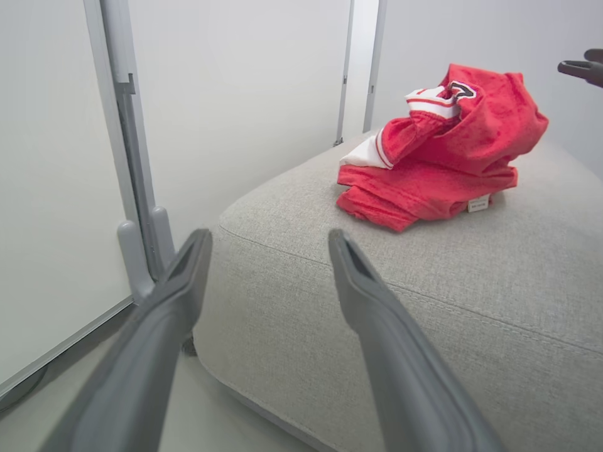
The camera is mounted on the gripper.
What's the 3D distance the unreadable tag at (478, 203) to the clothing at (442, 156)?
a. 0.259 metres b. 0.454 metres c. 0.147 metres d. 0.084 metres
d

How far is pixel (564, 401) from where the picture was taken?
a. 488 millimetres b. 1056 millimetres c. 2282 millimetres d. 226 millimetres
d

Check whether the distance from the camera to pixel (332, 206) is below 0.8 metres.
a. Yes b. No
a

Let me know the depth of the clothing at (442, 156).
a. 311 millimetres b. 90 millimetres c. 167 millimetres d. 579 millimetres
a

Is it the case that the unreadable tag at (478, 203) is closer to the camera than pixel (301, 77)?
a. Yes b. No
a

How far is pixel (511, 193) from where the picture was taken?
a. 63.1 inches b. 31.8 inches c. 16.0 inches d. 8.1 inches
c

